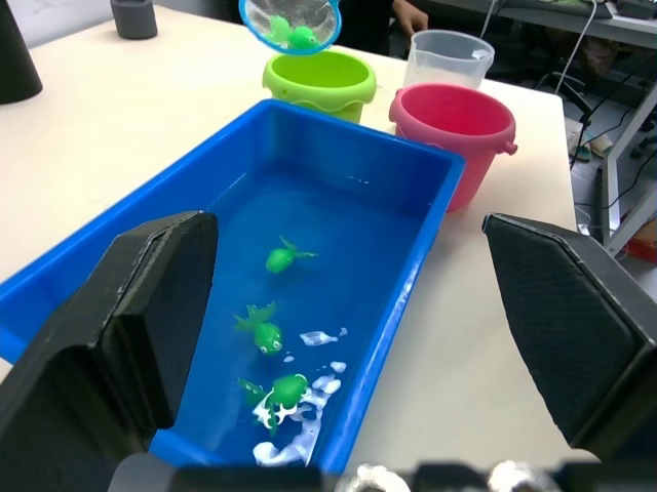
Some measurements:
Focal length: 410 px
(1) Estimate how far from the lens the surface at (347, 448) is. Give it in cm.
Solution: Roughly 11.8 centimeters.
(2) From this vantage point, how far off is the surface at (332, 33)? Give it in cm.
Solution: Estimated at 33.2 centimeters.
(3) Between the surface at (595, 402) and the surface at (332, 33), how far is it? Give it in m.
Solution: Somewhere around 0.339 meters.
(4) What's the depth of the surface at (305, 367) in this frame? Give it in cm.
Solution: Close to 22.0 centimeters.
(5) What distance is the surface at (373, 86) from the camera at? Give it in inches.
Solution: Close to 14.1 inches.
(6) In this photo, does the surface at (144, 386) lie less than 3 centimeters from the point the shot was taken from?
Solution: no
